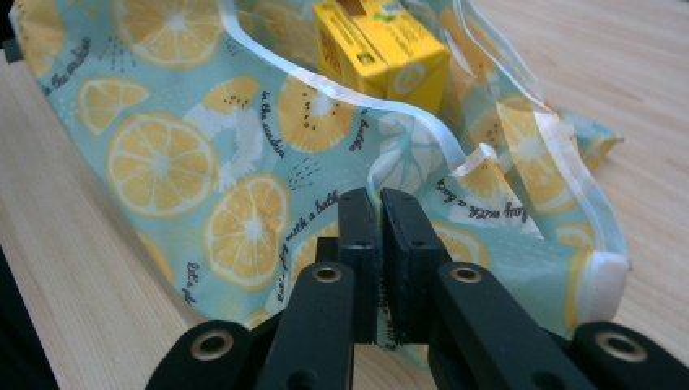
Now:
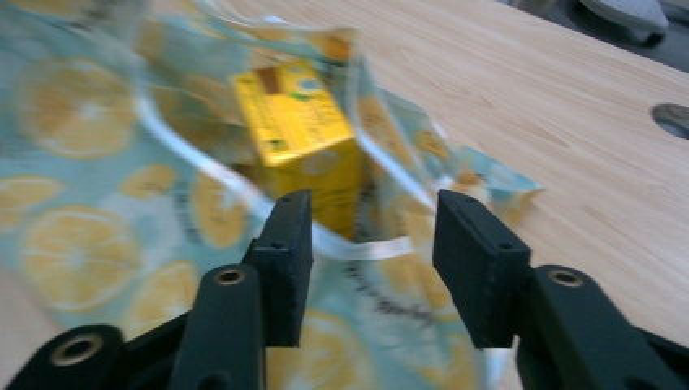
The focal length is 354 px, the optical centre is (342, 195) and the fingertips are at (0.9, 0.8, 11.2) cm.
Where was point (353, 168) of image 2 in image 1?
[436, 87]
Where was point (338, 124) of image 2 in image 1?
[425, 40]
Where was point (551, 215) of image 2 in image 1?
[629, 167]
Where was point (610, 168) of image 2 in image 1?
out of view
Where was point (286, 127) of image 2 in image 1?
[372, 43]
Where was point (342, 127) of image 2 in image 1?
[429, 42]
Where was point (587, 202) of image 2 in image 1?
[669, 155]
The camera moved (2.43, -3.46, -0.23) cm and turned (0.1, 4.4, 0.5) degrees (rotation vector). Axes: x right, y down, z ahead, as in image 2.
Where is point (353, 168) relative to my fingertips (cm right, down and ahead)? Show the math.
Match in image 1: (436, 87)
Lens distortion: small
Without the rotation = (436, 87) rotated by (-0.1, -4.4, -0.5) degrees = (406, 89)
Shift in y = 89 - 168 = -79 px
Pixels from centre = 89 - 195 = -106 px
Depth = (focal length · move down - pixels from centre · move ahead) / shift = (354 · (-3.46) - (-106) · (-0.23)) / (-79) = (-1224.84 - 24.38) / (-79) = -1249.22 / (-79) = 15.8 cm
Right of the camera = (x - centre x) · depth / focal length = (353 - 342) · 15.8 / 354 = 0.5 cm
Down from the camera = (y - centre y) · depth / focal length = (168 - 195) · 15.8 / 354 = -1.2 cm
From the fingertips = (right, down, depth) - fingertips = (0.5, -1.2, 15.8) - (0.9, 0.8, 11.2) = (-0.4, -2.0, 4.6) cm
Between the fingers? no
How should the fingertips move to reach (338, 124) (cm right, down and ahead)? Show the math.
Match in image 1: (425, 40)
Lens distortion: small
Without the rotation = (425, 40) rotated by (-0.1, -4.4, -0.5) degrees = (395, 42)
Shift in y = 42 - 124 = -82 px
Pixels from centre = 42 - 195 = -153 px
Depth = (focal length · move down - pixels from centre · move ahead) / shift = (354 · (-3.46) - (-153) · (-0.23)) / (-82) = (-1224.84 - 35.19) / (-82) = -1260.03 / (-82) = 15.4 cm
Right of the camera = (x - centre x) · depth / focal length = (338 - 342) · 15.4 / 354 = -0.2 cm
Down from the camera = (y - centre y) · depth / focal length = (124 - 195) · 15.4 / 354 = -3.1 cm
From the fingertips = (right, down, depth) - fingertips = (-0.2, -3.1, 15.4) - (0.9, 0.8, 11.2) = (-1.1, -3.9, 4.2) cm
Between the fingers? no
